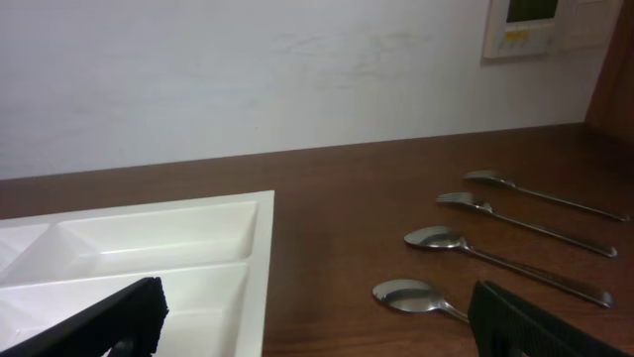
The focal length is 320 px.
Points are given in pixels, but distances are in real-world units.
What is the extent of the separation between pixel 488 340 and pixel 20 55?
73.9cm

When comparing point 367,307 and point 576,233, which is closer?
point 367,307

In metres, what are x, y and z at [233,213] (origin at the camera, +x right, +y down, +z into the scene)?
(-0.097, 0.044, 0.385)

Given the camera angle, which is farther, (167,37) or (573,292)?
(167,37)

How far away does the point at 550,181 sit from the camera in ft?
1.509

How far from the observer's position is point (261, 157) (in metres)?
0.616

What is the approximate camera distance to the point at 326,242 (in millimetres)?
388

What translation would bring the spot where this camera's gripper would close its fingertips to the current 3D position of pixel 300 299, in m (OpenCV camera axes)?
(-0.013, 0.086, 0.222)

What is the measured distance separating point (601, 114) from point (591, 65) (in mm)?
95

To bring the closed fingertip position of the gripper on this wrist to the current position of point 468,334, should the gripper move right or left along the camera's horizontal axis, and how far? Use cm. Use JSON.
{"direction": "right", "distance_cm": 13.0}

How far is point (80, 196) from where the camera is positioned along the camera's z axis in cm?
53.6

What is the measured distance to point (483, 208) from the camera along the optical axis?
0.413m

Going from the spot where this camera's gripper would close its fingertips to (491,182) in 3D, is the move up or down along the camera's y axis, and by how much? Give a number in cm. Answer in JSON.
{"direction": "up", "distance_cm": 2.6}

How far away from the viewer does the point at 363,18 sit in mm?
537

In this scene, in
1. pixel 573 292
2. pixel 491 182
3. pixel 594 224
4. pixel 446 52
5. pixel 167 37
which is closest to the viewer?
pixel 573 292

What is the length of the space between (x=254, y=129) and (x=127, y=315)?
55.1cm

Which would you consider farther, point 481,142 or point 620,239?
point 481,142

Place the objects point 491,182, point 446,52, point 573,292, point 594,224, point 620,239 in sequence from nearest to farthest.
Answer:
point 573,292, point 620,239, point 594,224, point 491,182, point 446,52

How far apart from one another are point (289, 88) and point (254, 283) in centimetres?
40.1

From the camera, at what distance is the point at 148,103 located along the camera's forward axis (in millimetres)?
577

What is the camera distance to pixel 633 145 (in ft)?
1.761

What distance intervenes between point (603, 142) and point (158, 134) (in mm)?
802

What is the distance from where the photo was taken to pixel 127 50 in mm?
537

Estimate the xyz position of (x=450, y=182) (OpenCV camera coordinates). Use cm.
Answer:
(20.5, 0.9, 48.3)

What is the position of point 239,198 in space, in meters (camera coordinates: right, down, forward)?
(-0.091, 0.026, 0.389)

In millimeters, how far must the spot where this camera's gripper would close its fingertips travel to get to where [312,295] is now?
241

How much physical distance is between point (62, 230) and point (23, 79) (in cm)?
34.8
